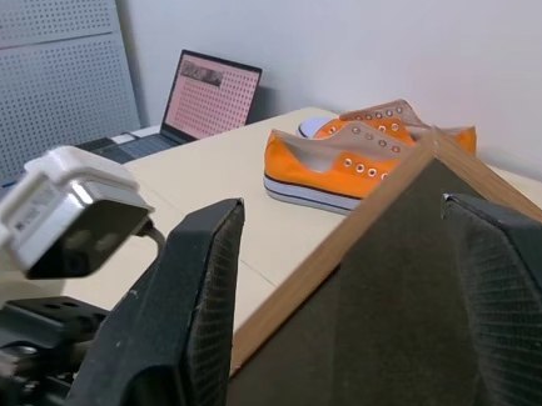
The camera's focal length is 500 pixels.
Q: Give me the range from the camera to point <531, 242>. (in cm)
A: That's 7.5 centimetres.
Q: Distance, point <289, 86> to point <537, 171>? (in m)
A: It's about 0.482 metres.
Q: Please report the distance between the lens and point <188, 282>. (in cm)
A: Roughly 7.1 centimetres from the viewpoint.
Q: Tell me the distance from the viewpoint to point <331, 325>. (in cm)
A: Depth: 18.5 centimetres.
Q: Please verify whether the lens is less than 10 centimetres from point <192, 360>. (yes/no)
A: Yes
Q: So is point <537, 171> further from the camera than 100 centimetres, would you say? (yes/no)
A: No
